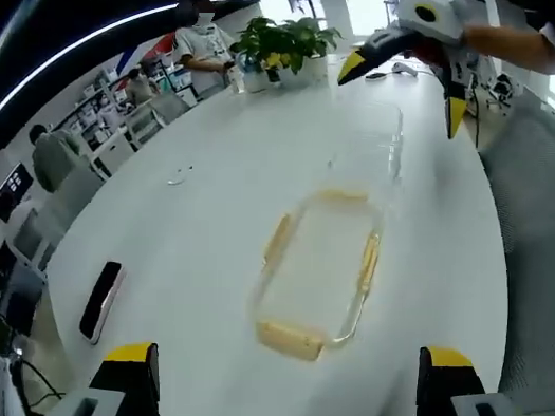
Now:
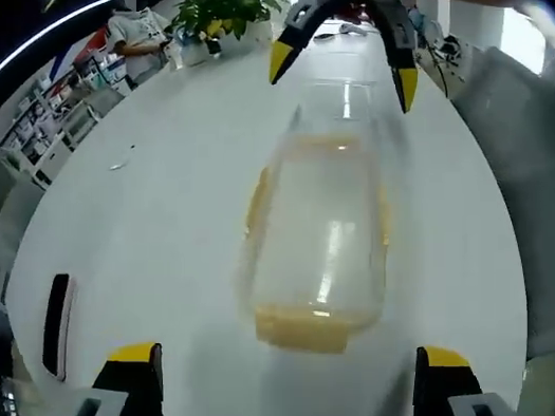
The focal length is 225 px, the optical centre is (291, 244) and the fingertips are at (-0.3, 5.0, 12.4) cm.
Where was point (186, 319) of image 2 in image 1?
[208, 319]
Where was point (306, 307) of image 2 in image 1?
[294, 324]
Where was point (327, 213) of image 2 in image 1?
[329, 259]
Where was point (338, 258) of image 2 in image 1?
[329, 295]
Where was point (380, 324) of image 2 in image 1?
[349, 348]
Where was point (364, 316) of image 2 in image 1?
[335, 340]
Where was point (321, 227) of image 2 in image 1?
[323, 270]
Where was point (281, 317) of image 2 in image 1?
[275, 327]
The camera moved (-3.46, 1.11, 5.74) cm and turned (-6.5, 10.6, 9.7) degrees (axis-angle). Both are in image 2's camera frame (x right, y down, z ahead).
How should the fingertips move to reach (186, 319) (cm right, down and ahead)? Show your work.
In image 1: (208, 319)
Lens distortion: too large to triangulate
Depth by eye ≈ 16.0 cm
Right of the camera ≈ -8.5 cm
Down from the camera ≈ 6.1 cm
From the fingertips = (right, down, depth) − fingertips = (-8.5, 6.1, 16.0) − (-0.3, 5.0, 12.4) = (-8.2, 1.1, 3.6) cm
Between the fingers? no
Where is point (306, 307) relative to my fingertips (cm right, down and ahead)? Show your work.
In image 1: (294, 324)
Lens distortion: small
With the camera's turn undone = (294, 324) rotated by (6.5, -10.6, -9.7) degrees = (264, 299)
Parallax in x = 264 − 306 = -42 px
Pixels from centre = 264 − 291 = -27 px
Depth = (focal length × move right − pixels from centre × move ahead) ÷ parallax = (225 × (-3.46) − (-27) × 5.74) ÷ (-42) = (-778.5 − (-154.98)) ÷ (-42) = -623.52 ÷ (-42) = 14.8 cm
Right of the camera ≈ 1.0 cm
Down from the camera ≈ 4.3 cm
From the fingertips = (right, down, depth) − fingertips = (1.0, 4.3, 14.8) − (-0.3, 5.0, 12.4) = (1.3, -0.7, 2.4) cm
Between the fingers? no
